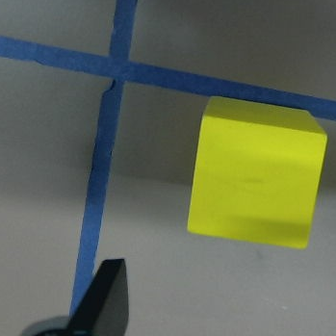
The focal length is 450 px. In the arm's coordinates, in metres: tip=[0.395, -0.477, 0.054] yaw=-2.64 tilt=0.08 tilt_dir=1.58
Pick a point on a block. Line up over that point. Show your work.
Block: pixel (257, 171)
Going straight down, the gripper lands at: (258, 252)
Offset right in the image: about -0.001 m
Offset up in the image: about 0.032 m
Image right, in the arm's axes = (cos(yaw), sin(yaw)) = (cos(-2.64), sin(-2.64)) = (-0.877, -0.481)
Image up, in the arm's axes = (-sin(yaw), cos(yaw)) = (0.481, -0.877)
Move = offset right * image right + offset up * image up = -0.001 * (-0.877, -0.481) + 0.032 * (0.481, -0.877) = (0.016, -0.028) m
Target = tip + move = (0.395, -0.477) + (0.016, -0.028) = (0.411, -0.505) m
Length of the move = sqrt(0.016^2 + (-0.028)^2) = 0.032 m
Lined up to begin with (within 0.02 m)? 0.032 >= 0.02, so no
